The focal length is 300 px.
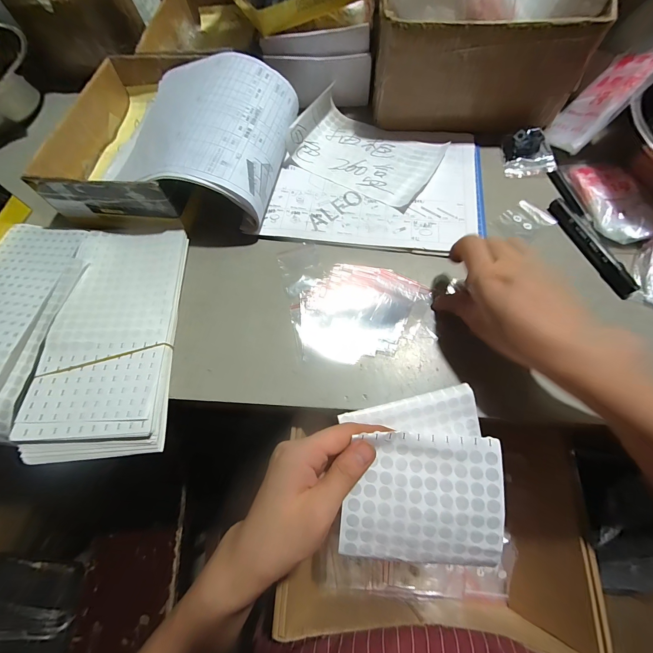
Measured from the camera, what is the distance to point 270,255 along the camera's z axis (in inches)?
14.31

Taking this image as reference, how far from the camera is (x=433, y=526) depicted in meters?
0.233

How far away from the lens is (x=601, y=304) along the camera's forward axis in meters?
0.318

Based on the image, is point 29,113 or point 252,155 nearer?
point 252,155

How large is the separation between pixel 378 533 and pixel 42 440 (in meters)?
0.315

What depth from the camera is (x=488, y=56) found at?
0.353 meters

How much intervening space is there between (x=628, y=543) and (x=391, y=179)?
74.1cm

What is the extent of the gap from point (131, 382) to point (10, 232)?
0.989ft

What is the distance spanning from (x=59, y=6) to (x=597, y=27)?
71.9 centimetres

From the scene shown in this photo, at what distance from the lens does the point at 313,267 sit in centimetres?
35.2

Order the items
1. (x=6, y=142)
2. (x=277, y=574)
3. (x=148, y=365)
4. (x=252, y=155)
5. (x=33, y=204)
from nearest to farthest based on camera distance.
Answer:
(x=277, y=574)
(x=148, y=365)
(x=252, y=155)
(x=33, y=204)
(x=6, y=142)

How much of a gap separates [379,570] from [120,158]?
63.1cm

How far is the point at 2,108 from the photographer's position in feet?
1.490

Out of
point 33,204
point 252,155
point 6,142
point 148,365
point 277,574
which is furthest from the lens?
point 6,142

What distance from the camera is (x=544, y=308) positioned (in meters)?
0.231

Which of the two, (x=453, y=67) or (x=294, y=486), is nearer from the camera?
(x=294, y=486)

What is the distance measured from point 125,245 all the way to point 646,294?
0.590 metres

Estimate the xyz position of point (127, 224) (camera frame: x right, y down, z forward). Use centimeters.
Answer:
(-25.1, -12.9, 36.9)

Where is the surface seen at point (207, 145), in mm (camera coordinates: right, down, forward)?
(-133, -201, 326)

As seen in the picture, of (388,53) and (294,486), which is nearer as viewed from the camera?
(294,486)

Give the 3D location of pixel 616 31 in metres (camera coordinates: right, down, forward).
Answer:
(0.423, -0.432, 0.437)

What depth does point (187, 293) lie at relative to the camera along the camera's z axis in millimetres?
343

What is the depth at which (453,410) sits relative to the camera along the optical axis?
26.9cm
